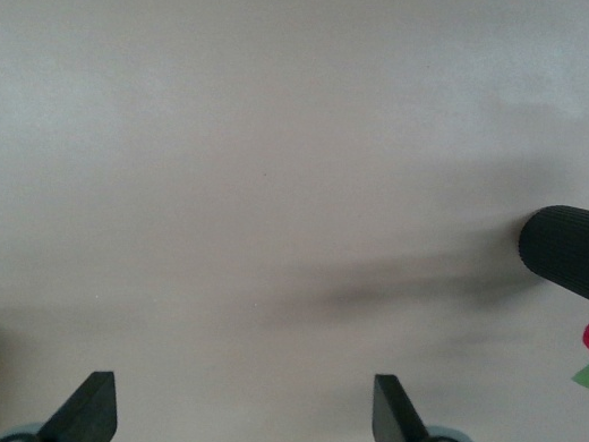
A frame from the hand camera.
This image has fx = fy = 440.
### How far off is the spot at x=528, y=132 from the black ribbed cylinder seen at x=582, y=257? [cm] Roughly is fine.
About 18 centimeters.

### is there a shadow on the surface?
yes, there is

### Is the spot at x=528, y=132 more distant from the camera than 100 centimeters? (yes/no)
No.

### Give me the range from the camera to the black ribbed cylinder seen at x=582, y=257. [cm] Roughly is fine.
About 46 centimeters.

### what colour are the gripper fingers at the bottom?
black

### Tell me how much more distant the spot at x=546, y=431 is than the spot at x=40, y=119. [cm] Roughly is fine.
About 11 centimeters.

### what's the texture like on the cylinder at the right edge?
fine ribs or ridges

